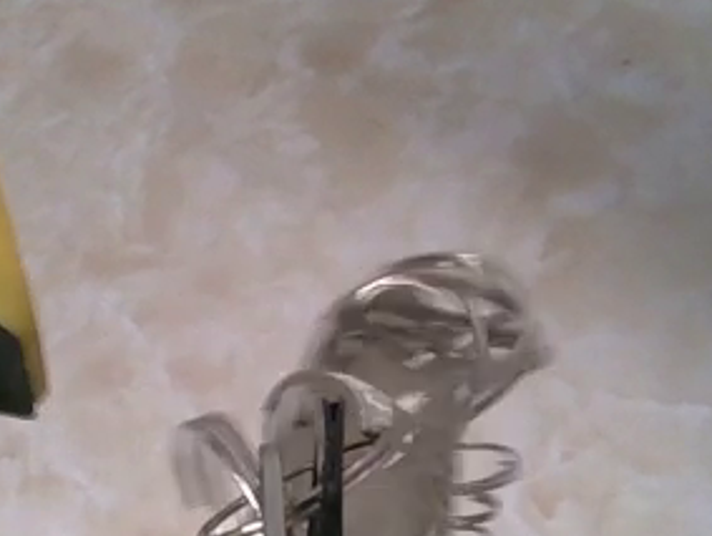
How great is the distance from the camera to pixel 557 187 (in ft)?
1.311

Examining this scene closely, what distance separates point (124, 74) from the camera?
528mm

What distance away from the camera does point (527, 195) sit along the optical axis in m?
0.402

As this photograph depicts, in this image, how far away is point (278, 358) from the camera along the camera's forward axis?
1.304 feet

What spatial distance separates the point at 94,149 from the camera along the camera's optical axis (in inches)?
19.80

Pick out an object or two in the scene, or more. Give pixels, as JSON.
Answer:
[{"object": "small key", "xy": [303, 507]}]

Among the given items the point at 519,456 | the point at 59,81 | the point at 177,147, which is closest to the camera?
the point at 519,456

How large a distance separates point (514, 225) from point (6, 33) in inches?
13.86

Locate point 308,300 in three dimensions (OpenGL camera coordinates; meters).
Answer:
(-0.020, -0.014, -0.409)

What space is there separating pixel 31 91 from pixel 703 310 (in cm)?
37.6

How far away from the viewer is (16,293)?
0.095 m

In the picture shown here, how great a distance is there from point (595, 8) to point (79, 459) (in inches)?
11.51

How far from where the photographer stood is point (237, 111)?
0.483 meters

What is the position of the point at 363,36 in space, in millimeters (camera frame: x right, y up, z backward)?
(3, 110, -482)

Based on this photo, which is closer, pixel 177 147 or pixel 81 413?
pixel 81 413

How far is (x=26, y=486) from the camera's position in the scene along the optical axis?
1.321 feet

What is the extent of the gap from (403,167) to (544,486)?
15.7 cm

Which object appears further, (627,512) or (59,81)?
(59,81)
